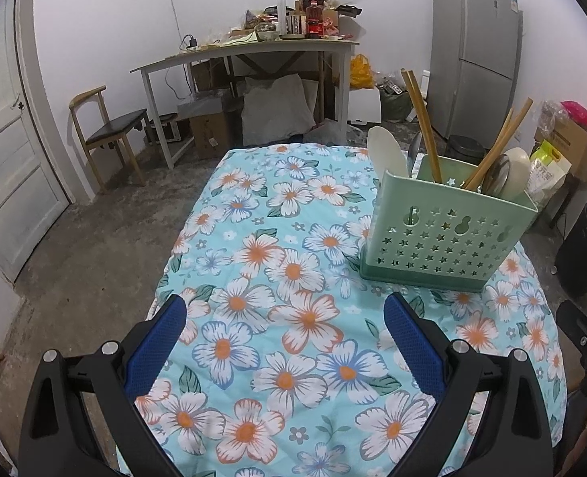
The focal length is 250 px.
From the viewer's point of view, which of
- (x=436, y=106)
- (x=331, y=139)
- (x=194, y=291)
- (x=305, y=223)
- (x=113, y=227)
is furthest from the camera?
(x=436, y=106)

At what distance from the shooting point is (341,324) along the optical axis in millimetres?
238

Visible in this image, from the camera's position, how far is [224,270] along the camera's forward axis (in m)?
0.288

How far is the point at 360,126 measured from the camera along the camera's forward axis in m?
1.787

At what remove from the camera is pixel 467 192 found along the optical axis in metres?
0.178

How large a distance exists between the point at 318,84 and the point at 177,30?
175.7cm

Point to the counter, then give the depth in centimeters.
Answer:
(243, 230), 33.2 centimeters

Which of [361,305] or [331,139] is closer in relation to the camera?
[361,305]

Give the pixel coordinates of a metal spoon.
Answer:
[497,173]

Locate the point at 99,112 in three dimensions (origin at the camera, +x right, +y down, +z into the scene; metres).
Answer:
(-1.353, -0.869, 1.155)

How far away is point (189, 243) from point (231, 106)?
4.534 ft

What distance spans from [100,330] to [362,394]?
3.225 ft

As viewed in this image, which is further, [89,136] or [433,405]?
[89,136]

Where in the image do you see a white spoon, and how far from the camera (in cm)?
(386, 149), 20.1 cm

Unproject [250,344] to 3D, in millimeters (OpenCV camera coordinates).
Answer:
(-42, 106, 228)

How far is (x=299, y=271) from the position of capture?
0.278 meters

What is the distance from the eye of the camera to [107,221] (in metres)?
1.120

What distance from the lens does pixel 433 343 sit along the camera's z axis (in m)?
0.071

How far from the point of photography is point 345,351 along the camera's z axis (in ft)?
0.734

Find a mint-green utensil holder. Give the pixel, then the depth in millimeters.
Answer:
[445,237], 222 millimeters

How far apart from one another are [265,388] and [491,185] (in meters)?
0.305
